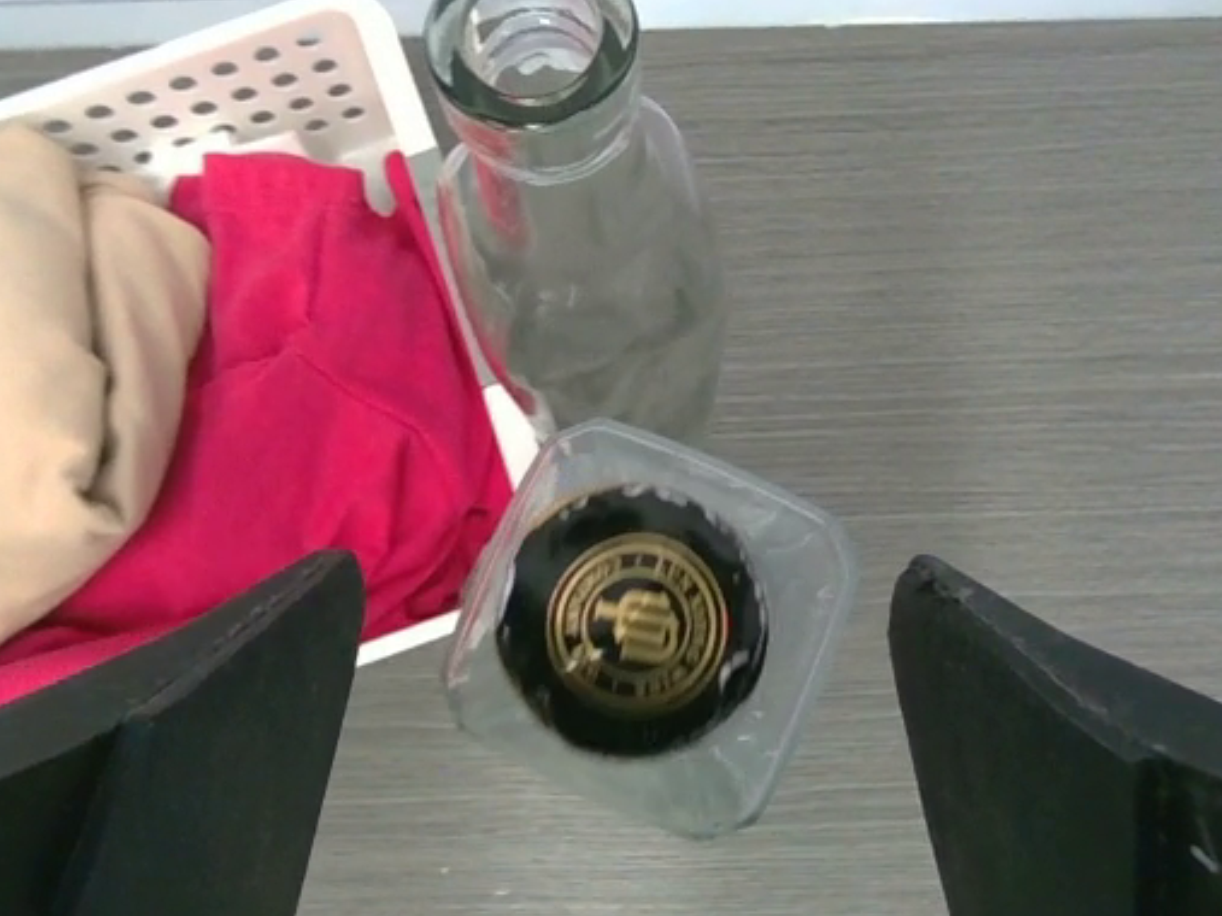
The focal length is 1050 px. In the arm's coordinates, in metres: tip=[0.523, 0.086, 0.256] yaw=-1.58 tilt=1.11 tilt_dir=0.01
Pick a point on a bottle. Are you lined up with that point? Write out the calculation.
Bottle: pixel (577, 155)
Spot straight below the gripper: (617, 573)
Error right in the image: about -0.005 m
Error up in the image: about 0.059 m
Image right, in the arm's axes = (cos(yaw), sin(yaw)) = (cos(-1.58), sin(-1.58)) = (-0.009, -1.000)
Image up, in the arm's axes = (-sin(yaw), cos(yaw)) = (1.000, -0.009)
Move = error right * image right + error up * image up = -0.005 * (-0.009, -1.000) + 0.059 * (1.000, -0.009) = (0.059, 0.004) m
Goal = tip + move = (0.523, 0.086) + (0.059, 0.004) = (0.582, 0.090) m
Length of the move = sqrt(0.059^2 + 0.004^2) = 0.059 m
Lined up (within 0.02 m)? 0.059 >= 0.02, so no
